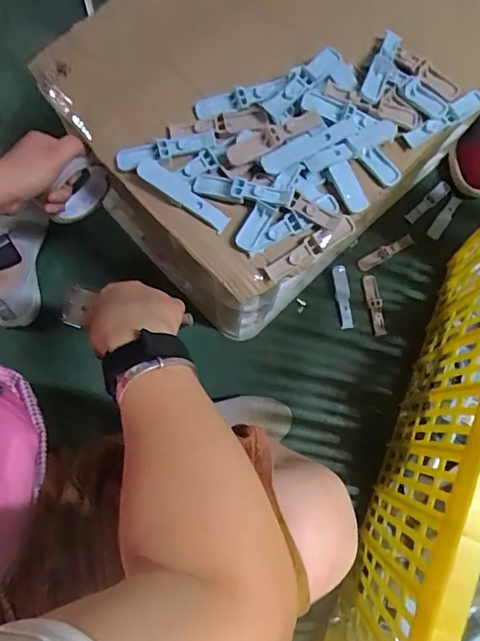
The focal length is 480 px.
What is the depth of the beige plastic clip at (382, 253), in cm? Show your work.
Endpoints: (358, 268), (411, 237)
Physical span ≈ 10.2 cm
Span in pixels = √((411 − 358)² + (268 − 237)²) = 61 px
Distance from the camera = focal length × physical span ÷ span in pixels = 480 × 10.2 ÷ 61 = 80.3 cm
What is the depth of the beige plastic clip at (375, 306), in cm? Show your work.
Endpoints: (367, 275), (381, 336)
Physical span ≈ 10.2 cm
Span in pixels = √((381 − 367)² + (336 − 275)²) = 63 px
Distance from the camera = focal length × physical span ÷ span in pixels = 480 × 10.2 ÷ 63 = 77.7 cm
